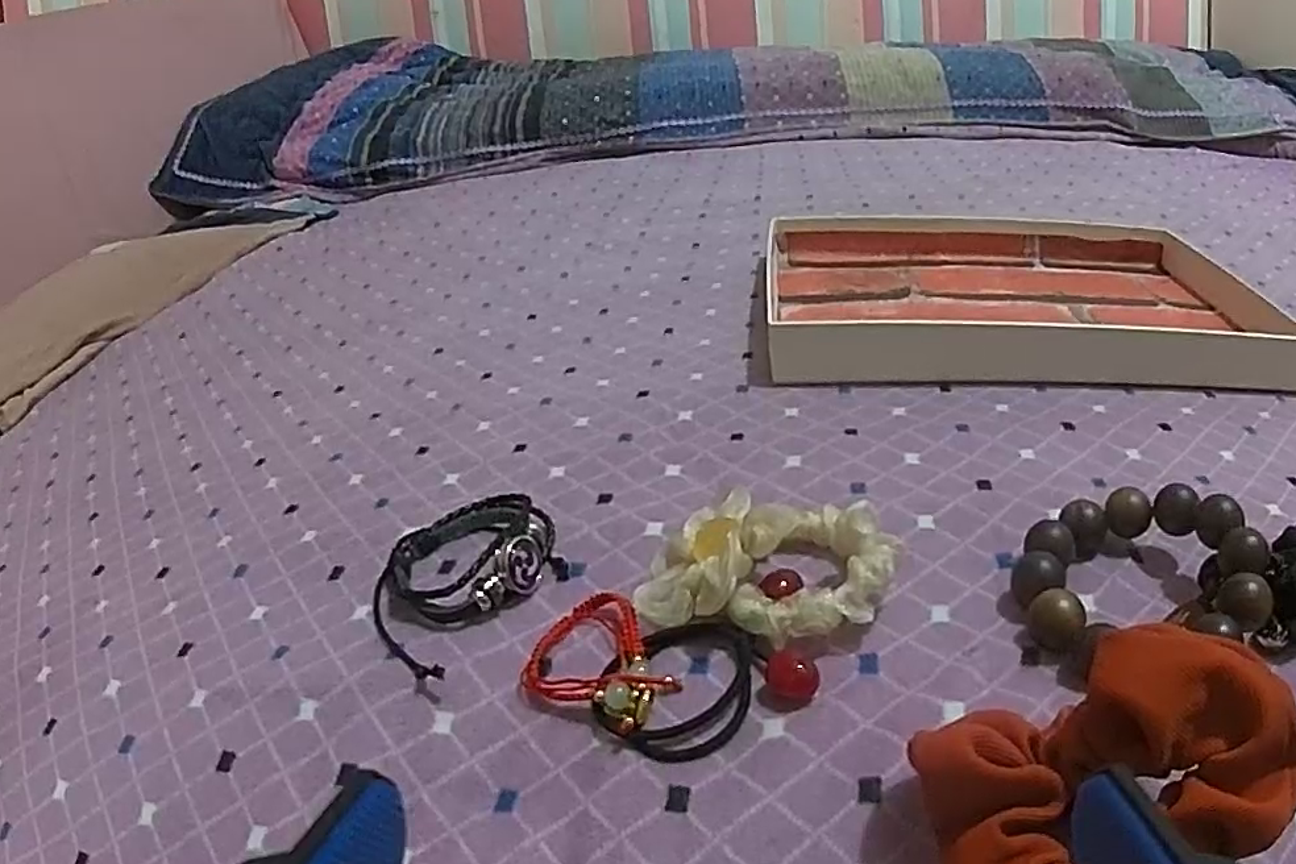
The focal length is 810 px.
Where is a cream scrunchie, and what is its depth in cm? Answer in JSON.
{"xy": [705, 568], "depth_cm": 26.3}
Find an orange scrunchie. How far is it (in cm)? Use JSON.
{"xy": [1174, 700], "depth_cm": 16.2}
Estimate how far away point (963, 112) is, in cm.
112.9
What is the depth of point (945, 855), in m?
0.187
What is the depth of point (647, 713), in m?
0.242
